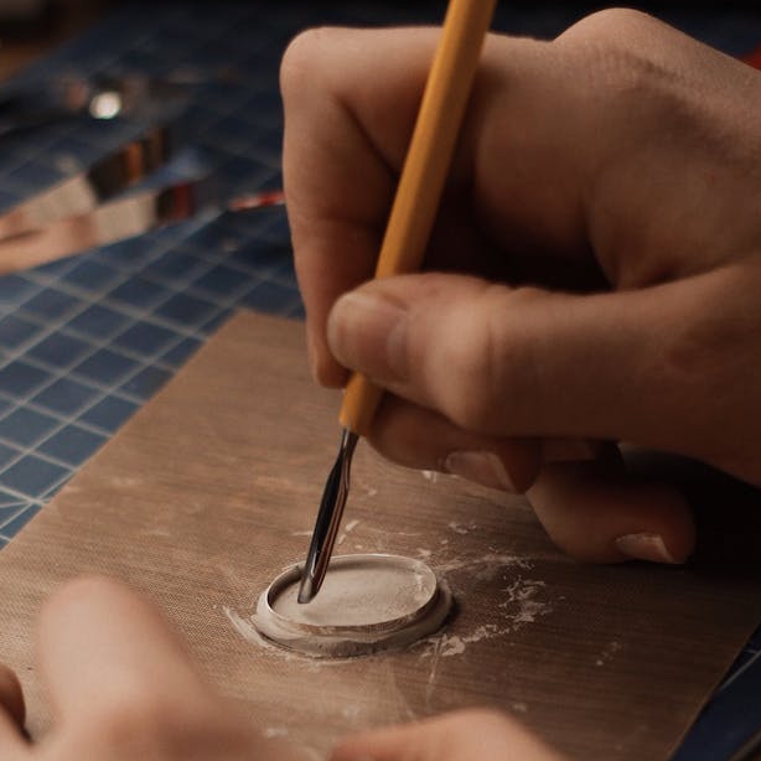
* **measured depth of the clay disc (metres):** 0.318
* **the clay disc @ (x=356, y=607) / the metal tool tip @ (x=327, y=521) distance (metres):** 0.013
* **range to the metal tool tip (metres):** 0.319
* **the metal tool tip grasp width (metres):** 0.003
